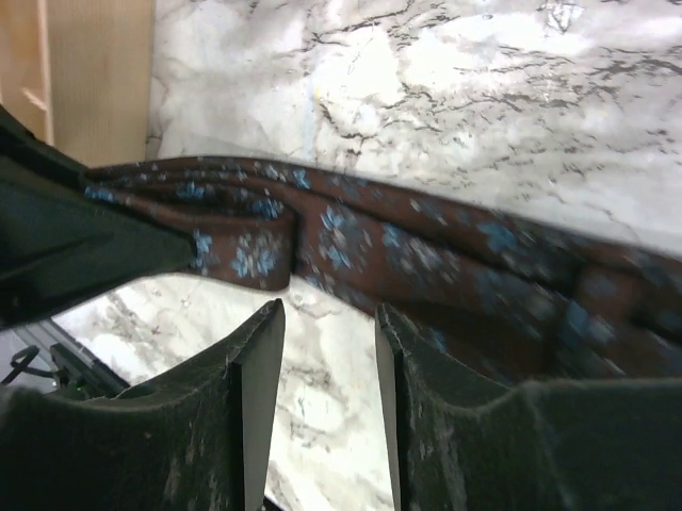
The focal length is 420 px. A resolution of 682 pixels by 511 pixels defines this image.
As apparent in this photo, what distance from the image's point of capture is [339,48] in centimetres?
16.6

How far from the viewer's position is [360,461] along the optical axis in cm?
21.2

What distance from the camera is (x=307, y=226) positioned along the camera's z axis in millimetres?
185

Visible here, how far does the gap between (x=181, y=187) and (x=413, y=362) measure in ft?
0.487

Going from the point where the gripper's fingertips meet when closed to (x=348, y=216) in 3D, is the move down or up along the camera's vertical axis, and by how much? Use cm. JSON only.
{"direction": "up", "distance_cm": 3.7}

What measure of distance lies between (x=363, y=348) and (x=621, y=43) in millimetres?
145

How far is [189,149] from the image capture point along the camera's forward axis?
241mm

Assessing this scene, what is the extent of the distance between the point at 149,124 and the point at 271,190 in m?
0.125

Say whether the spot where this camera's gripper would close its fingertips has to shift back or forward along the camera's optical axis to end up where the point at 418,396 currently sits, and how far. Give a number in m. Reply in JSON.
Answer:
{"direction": "back", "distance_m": 0.080}

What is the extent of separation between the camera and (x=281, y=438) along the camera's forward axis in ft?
0.819

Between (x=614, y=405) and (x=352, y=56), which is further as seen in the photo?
(x=352, y=56)

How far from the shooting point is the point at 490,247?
13.9 centimetres

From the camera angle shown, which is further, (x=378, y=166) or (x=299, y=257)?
(x=299, y=257)

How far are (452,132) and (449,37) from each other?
0.031 m

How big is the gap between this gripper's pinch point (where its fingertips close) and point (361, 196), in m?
0.050

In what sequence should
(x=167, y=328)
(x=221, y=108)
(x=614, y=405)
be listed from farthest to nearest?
(x=167, y=328) > (x=221, y=108) > (x=614, y=405)

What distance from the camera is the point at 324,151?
0.597 ft

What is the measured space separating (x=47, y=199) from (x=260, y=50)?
4.33 inches

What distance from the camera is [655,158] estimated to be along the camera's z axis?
113 mm

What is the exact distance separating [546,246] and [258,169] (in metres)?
0.127

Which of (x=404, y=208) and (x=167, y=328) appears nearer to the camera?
(x=404, y=208)

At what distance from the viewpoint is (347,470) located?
0.721 ft

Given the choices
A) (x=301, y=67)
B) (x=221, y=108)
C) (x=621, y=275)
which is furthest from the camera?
(x=221, y=108)

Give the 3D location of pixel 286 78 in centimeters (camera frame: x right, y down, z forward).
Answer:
(-2.6, -8.1, 18.6)

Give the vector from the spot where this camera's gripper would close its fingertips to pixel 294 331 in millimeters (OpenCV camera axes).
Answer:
(-20, 19, 71)

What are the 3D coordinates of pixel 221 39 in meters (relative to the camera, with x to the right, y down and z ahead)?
(-0.061, -0.108, 0.205)

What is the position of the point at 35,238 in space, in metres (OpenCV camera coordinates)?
(-0.123, -0.008, 0.164)
